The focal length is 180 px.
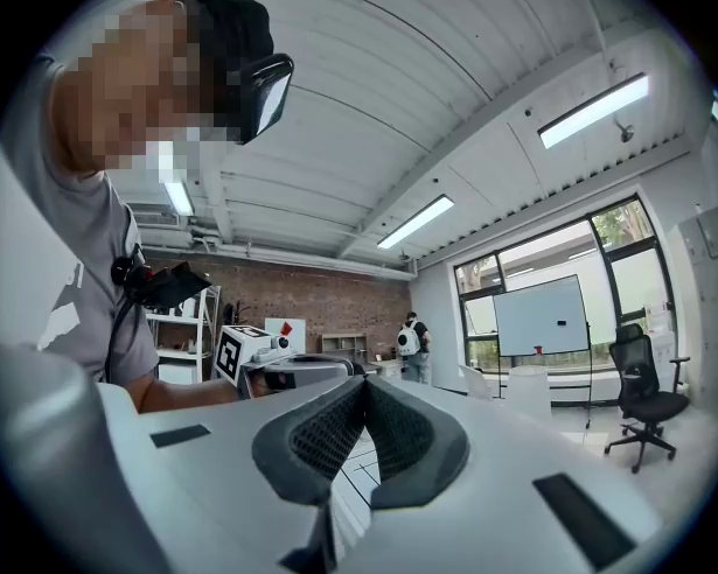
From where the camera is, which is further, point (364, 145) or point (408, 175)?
point (408, 175)

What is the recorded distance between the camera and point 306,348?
2.796 m

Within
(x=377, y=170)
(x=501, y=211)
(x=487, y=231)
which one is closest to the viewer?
(x=377, y=170)

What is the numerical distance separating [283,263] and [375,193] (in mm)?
1813

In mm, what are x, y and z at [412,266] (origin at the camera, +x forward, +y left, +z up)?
(3962, -1243, 477)

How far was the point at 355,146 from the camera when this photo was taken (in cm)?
135.7

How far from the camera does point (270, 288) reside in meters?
2.767

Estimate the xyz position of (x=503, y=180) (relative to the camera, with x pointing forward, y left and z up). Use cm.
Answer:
(153.9, -170.9, 128.5)

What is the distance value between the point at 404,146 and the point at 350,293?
263.6cm

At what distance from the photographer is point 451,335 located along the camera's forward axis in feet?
10.460

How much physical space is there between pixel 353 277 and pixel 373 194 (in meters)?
1.889

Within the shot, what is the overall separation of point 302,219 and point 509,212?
3.135m

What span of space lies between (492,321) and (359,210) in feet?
9.753

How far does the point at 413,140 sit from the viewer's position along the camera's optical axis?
4.178 feet

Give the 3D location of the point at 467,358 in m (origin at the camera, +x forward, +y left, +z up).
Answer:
(3.024, -2.163, -1.435)

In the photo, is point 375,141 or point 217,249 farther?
point 217,249

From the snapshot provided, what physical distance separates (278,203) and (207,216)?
119.7 cm

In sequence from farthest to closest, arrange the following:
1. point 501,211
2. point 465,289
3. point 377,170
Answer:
point 465,289 → point 501,211 → point 377,170

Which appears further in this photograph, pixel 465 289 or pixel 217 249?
pixel 465 289

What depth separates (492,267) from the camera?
277.6cm

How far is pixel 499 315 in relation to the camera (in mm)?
2091

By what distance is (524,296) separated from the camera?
1794 mm

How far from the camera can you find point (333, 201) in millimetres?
2077
